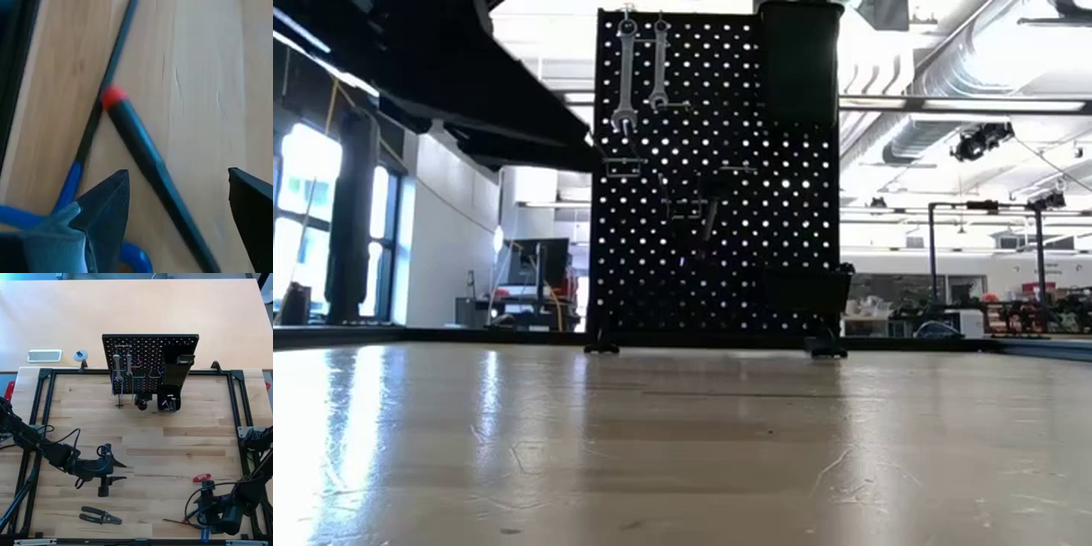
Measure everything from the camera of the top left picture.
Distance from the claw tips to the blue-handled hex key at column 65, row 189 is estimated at 65 mm.
